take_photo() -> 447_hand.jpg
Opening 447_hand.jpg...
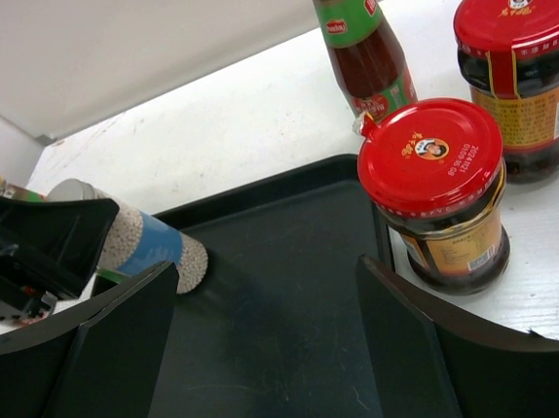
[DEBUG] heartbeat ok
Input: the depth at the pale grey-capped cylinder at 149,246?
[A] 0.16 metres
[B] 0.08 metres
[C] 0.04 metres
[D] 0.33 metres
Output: [D]
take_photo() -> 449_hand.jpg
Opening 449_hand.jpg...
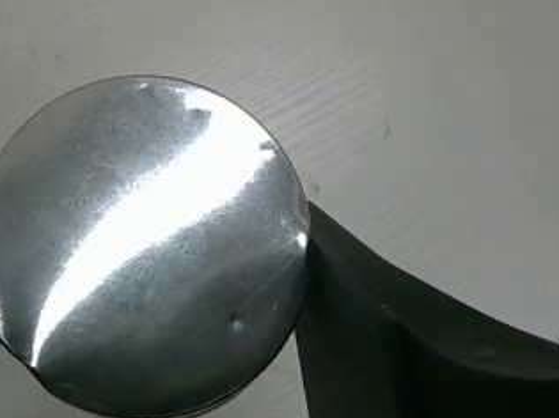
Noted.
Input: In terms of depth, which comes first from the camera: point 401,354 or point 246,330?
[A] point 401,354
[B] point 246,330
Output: [A]
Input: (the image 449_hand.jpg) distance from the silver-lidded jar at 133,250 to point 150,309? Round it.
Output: 0.01 metres
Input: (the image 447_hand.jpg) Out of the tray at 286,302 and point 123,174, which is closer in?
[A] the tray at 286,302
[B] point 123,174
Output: [A]
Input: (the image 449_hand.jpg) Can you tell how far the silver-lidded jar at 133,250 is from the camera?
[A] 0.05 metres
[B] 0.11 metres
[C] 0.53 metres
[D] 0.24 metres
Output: [B]
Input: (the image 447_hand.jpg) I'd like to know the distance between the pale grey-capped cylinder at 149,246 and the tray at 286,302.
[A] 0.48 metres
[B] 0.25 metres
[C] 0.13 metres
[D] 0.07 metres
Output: [C]
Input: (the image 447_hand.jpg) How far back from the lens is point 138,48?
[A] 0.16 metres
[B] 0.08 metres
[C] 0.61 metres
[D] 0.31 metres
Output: [C]
